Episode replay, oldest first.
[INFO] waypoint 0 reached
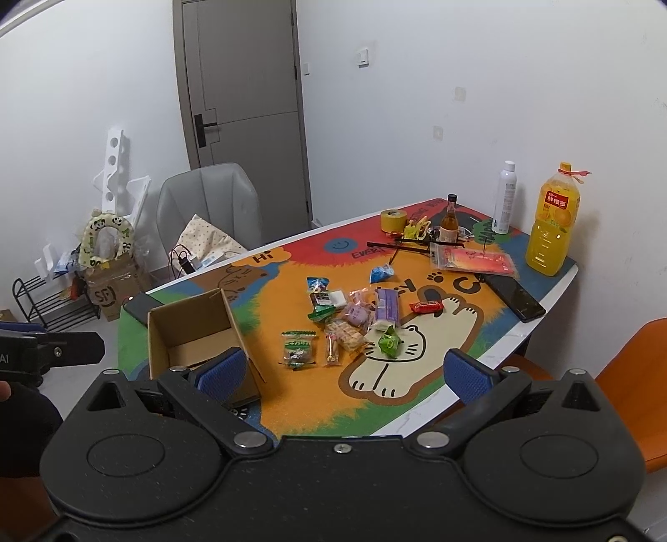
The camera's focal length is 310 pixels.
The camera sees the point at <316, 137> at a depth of 207 cm.
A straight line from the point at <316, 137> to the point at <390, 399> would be 201 cm long.
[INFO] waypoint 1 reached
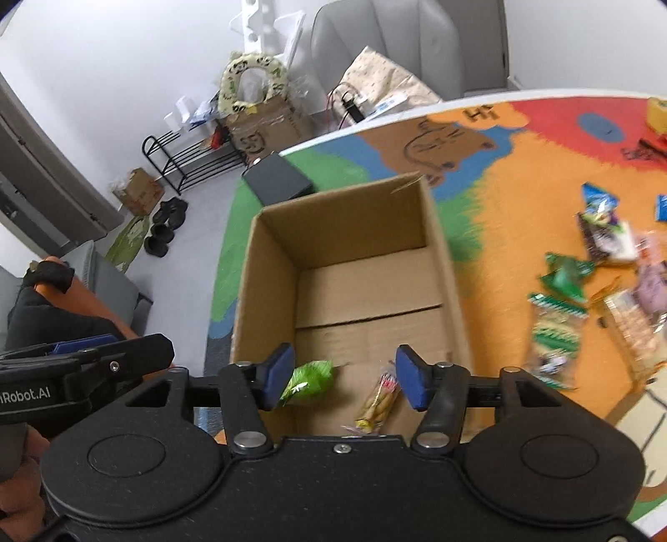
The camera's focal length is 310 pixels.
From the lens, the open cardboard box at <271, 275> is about 28 cm away.
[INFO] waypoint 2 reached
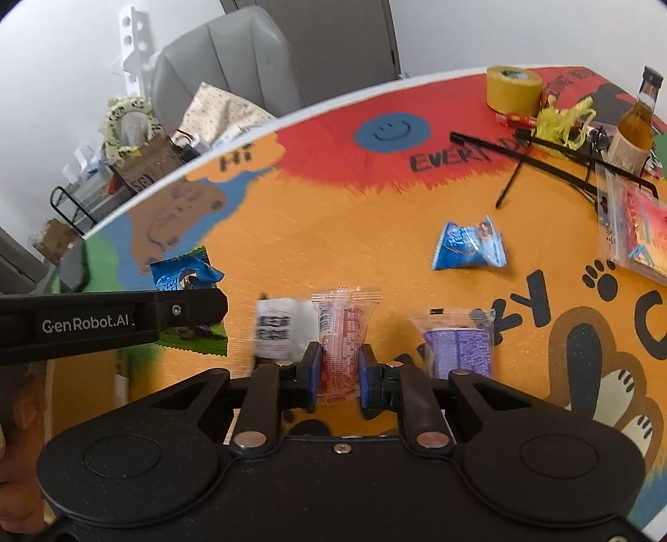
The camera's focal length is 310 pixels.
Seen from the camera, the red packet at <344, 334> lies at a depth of 14 cm.
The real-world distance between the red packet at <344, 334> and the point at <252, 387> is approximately 7 cm.
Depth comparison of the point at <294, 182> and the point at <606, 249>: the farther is the point at <294, 182>.
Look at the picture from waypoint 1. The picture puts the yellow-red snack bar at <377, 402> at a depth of 24 cm.
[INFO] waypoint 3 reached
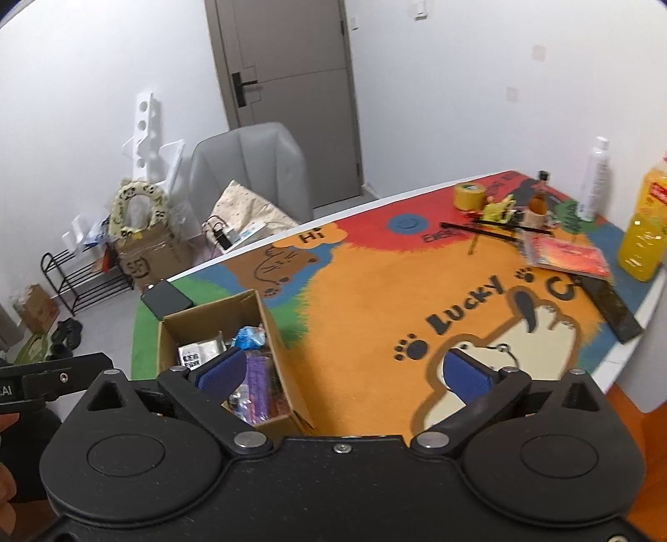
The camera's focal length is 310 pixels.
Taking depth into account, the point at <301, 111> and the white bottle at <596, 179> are 183 cm apart.
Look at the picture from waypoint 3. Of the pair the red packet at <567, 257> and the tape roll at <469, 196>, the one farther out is the tape roll.
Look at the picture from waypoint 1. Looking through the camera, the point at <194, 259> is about 162 cm away.
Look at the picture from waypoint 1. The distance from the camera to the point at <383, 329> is 29 cm.
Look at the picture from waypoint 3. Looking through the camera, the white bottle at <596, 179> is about 57 cm away.
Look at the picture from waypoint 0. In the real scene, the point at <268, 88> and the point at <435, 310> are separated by 205 cm, point to point.
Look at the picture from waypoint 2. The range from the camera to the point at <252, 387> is 8 cm.
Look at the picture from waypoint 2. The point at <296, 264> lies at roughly 29 cm from the camera.
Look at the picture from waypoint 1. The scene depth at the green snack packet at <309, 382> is 25 cm.
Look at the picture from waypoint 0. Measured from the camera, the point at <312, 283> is 65 cm away.
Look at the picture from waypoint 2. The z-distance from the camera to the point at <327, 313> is 15 cm.
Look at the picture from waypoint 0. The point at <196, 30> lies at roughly 142 cm from the camera.
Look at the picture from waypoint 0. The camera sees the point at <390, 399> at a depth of 46 cm.
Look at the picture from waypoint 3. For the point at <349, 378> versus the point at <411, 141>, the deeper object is the point at <411, 141>.
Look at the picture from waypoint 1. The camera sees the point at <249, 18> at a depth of 116 cm.
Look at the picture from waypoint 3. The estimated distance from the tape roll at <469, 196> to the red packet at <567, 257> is 28 cm.
